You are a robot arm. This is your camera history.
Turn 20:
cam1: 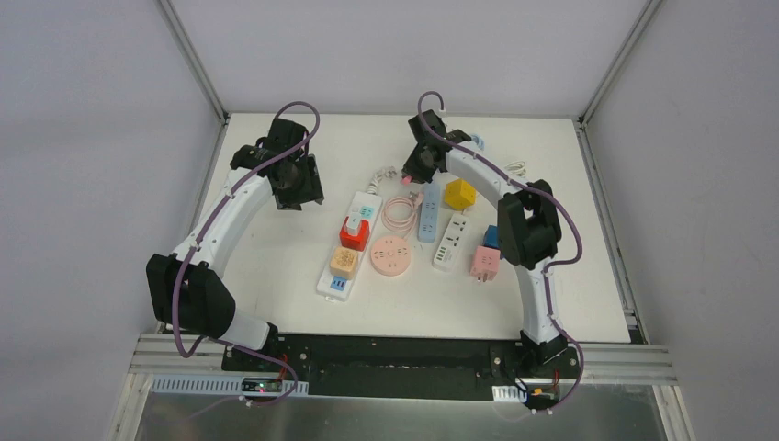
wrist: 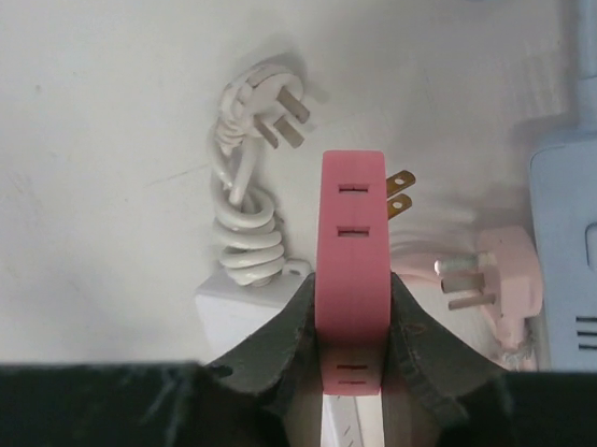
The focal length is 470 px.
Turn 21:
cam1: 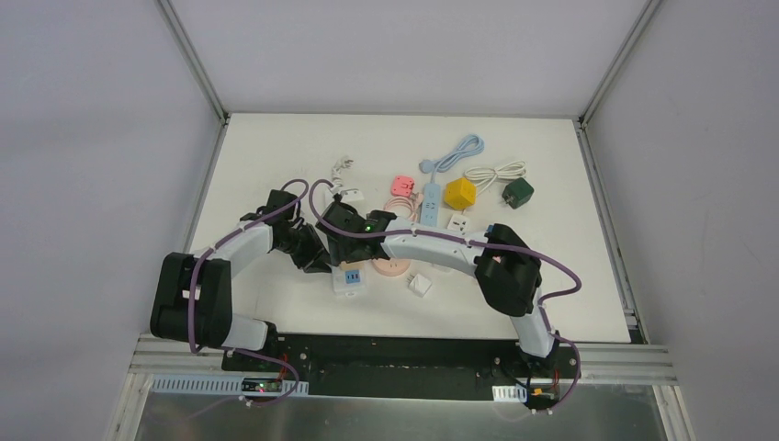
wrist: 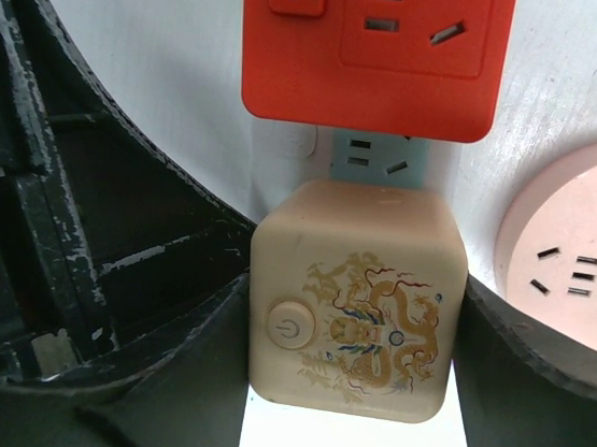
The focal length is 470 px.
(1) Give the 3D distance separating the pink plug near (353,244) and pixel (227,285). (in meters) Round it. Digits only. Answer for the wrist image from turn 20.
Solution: 0.17
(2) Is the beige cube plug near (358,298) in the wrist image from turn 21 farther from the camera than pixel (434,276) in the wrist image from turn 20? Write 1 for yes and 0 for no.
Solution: 0
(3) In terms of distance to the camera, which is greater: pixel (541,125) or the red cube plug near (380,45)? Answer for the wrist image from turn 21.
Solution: pixel (541,125)
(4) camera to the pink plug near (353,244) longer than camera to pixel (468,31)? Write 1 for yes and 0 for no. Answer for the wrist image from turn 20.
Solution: 0
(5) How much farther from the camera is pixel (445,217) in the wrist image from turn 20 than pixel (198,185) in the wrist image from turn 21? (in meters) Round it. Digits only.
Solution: 0.05
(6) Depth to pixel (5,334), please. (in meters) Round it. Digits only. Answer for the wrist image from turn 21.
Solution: 0.10
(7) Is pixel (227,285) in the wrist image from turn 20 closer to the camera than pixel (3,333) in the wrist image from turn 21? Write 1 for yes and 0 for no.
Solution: 0
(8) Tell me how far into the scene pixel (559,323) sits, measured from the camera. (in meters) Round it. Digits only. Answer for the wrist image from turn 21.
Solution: 0.16
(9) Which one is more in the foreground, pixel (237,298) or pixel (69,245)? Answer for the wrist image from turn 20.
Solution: pixel (237,298)
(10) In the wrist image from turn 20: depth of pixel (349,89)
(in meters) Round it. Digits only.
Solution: 0.20
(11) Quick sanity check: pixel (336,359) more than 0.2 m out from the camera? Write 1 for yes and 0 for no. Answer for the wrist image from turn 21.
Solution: 0
